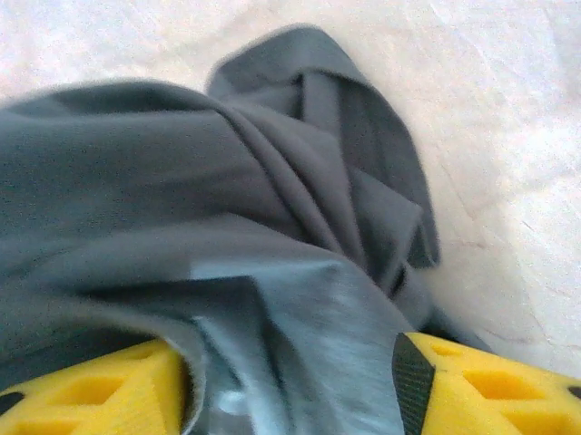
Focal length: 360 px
left shift needed to align gripper with the t-shirt at pixel [228, 181]? (Y/N)
Answer:
Y.
In the tool frame, what's the up-or-down component of the offset to the t-shirt at pixel [228, 181] from the tool axis? Roughly is fine.
Answer:
3 cm up.
How far forward, along the gripper's axis, is the t-shirt at pixel [228, 181] from the tips of the jaws? Roughly is fine.
Answer:
4 cm.
